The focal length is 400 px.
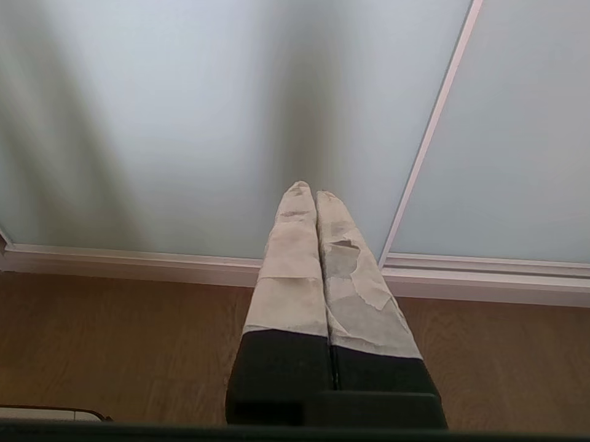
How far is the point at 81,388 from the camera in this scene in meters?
0.691

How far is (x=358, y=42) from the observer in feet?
1.577

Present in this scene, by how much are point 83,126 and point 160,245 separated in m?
0.290

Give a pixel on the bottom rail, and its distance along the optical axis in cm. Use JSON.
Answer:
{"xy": [137, 260], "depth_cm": 80.9}

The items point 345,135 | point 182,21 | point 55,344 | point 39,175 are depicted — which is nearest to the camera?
point 182,21

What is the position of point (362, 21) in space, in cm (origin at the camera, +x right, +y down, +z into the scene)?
(7.8, -23.2, 46.3)

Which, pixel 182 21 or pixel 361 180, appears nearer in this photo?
pixel 182 21

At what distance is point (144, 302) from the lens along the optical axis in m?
0.812

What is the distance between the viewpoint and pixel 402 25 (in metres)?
0.466

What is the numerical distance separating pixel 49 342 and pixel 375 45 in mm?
774

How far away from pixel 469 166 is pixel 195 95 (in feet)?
1.379

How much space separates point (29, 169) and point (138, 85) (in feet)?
0.924

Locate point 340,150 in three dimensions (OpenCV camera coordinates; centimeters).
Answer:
(6.7, -10.6, 60.2)

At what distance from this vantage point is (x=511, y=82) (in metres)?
0.516

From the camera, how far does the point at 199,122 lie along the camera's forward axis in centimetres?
57.0

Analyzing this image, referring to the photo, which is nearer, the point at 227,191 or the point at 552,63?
the point at 552,63

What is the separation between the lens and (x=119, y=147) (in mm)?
606

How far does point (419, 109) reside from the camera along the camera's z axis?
0.546 m
